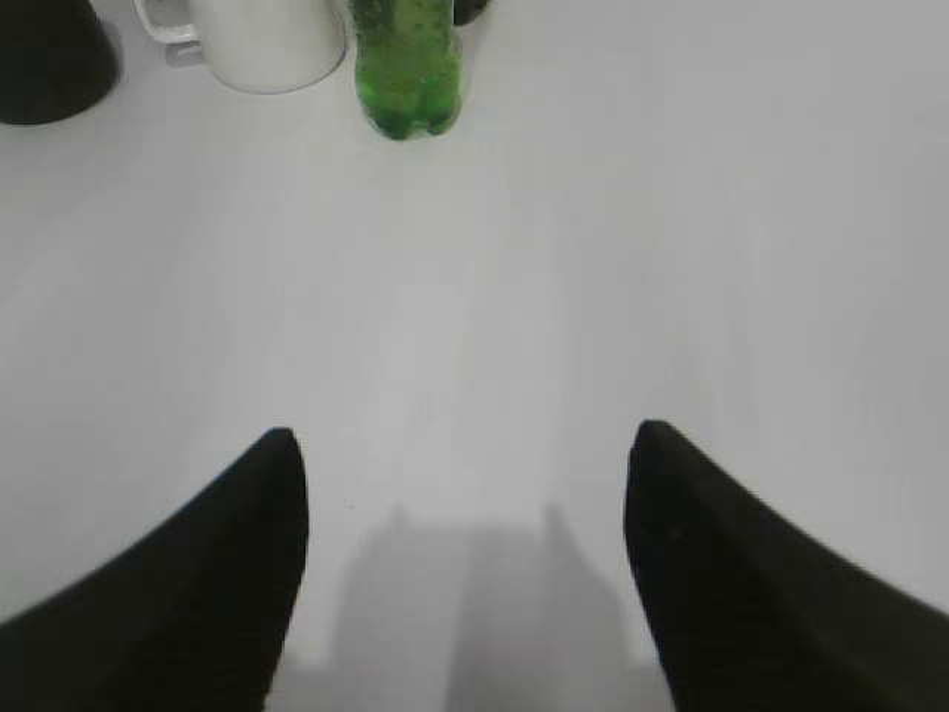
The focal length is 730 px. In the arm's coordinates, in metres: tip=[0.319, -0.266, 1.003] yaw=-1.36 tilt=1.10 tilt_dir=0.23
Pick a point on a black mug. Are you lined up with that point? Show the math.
Black mug: at (57, 55)
Going straight down, the gripper lands at: (486, 693)
Error right in the picture ~ -0.216 m
Error up in the picture ~ 0.305 m
Picture right, in the arm's axes = (cos(yaw), sin(yaw)) = (cos(-1.36), sin(-1.36)) = (0.209, -0.978)
Picture up, in the arm's axes = (-sin(yaw), cos(yaw)) = (0.978, 0.209)
Move = error right * picture right + error up * picture up = -0.216 * (0.209, -0.978) + 0.305 * (0.978, 0.209) = (0.253, 0.275) m
New position = tip + move = (0.319, -0.266) + (0.253, 0.275) = (0.572, 0.009) m
Distance to move = sqrt(0.253**2 + 0.275**2) = 0.374 m
Lined up (within 0.02 m)? 0.374 >= 0.02, so no
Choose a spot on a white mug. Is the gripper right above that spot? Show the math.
White mug: at (264, 45)
Going straight down, the gripper lands at: (486, 693)
Error right in the picture ~ -0.112 m
Error up in the picture ~ 0.324 m
Picture right, in the arm's axes = (cos(yaw), sin(yaw)) = (cos(-1.36), sin(-1.36)) = (0.209, -0.978)
Picture up, in the arm's axes = (-sin(yaw), cos(yaw)) = (0.978, 0.209)
Move = error right * picture right + error up * picture up = -0.112 * (0.209, -0.978) + 0.324 * (0.978, 0.209) = (0.293, 0.177) m
New position = tip + move = (0.319, -0.266) + (0.293, 0.177) = (0.612, -0.089) m
Distance to move = sqrt(0.293**2 + 0.177**2) = 0.342 m
Lined up (within 0.02 m)? 0.342 >= 0.02, so no
